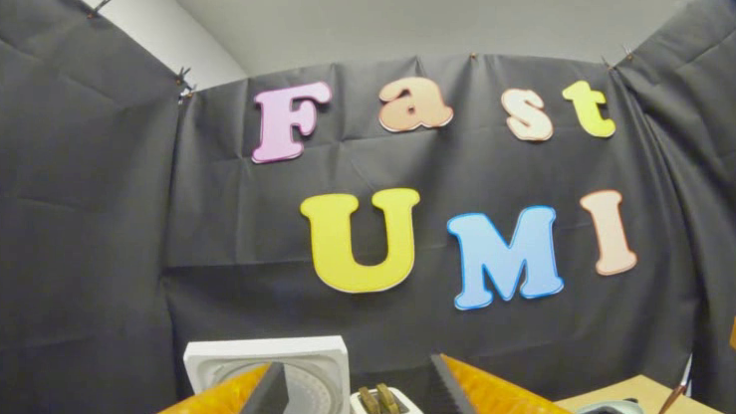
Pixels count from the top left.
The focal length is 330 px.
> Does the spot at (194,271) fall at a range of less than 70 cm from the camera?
no
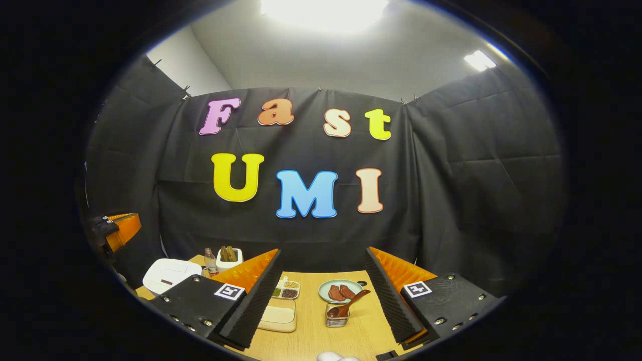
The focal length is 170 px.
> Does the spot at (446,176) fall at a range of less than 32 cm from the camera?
no
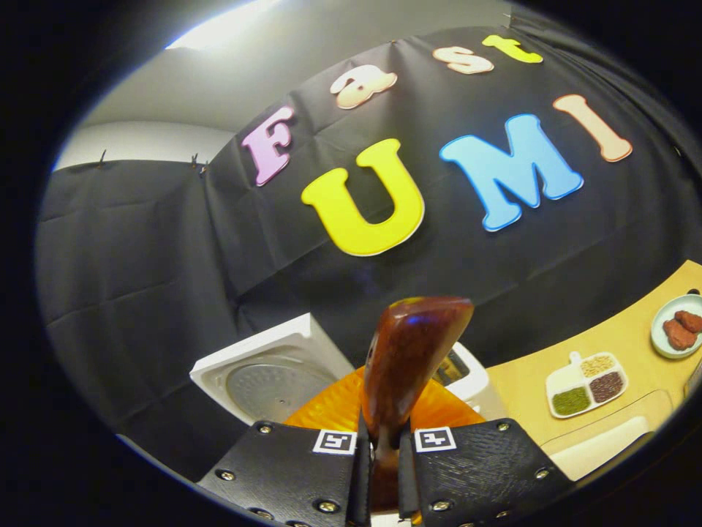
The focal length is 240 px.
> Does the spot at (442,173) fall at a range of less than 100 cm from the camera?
yes
